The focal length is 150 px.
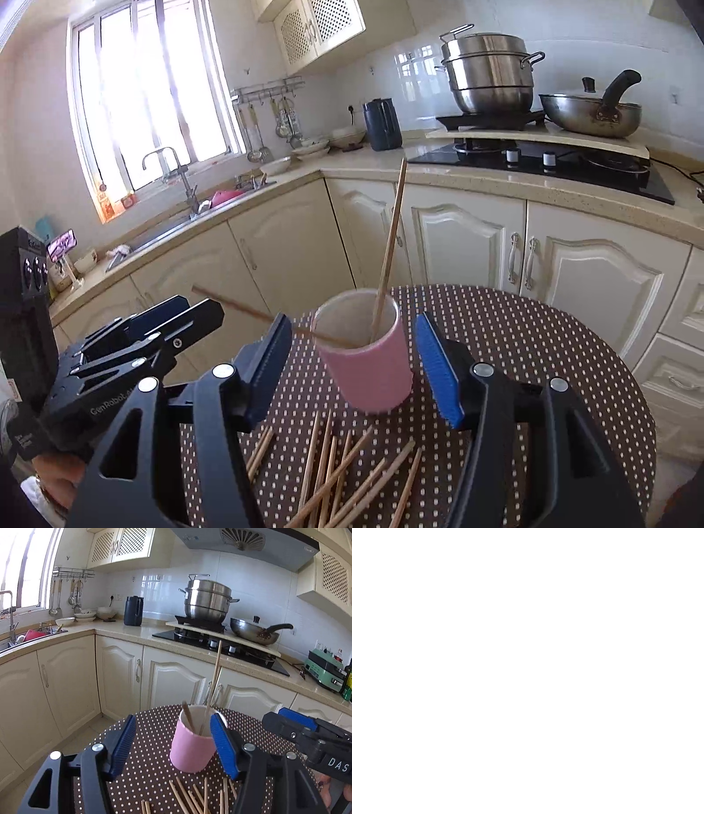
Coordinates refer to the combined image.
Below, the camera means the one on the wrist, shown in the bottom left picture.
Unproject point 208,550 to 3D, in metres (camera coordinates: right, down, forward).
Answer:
(0.277, -1.005, 0.952)

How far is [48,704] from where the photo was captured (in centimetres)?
65.7

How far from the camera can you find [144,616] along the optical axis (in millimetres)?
1390

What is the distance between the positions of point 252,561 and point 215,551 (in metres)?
0.31

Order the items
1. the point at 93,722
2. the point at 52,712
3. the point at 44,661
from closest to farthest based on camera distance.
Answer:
the point at 44,661 < the point at 52,712 < the point at 93,722

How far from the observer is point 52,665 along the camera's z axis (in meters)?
0.65

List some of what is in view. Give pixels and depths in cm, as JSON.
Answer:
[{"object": "tablecloth", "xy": [151, 760], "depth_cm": 25.9}, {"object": "kettle", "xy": [133, 611], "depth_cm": 104.3}, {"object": "pink cup", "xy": [192, 749], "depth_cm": 21.6}]

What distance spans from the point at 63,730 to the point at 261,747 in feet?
3.76

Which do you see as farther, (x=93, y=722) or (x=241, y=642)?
(x=93, y=722)

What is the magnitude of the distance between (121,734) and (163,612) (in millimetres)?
1357

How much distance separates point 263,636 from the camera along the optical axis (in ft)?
2.24

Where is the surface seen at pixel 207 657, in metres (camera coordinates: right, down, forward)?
(0.139, -0.062, 0.678)

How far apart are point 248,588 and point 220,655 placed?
712mm

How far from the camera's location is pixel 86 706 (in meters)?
1.00

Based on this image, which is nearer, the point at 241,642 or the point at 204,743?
the point at 204,743

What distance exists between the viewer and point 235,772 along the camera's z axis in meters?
0.06

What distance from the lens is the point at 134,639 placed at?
0.80 metres

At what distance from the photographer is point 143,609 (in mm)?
1378
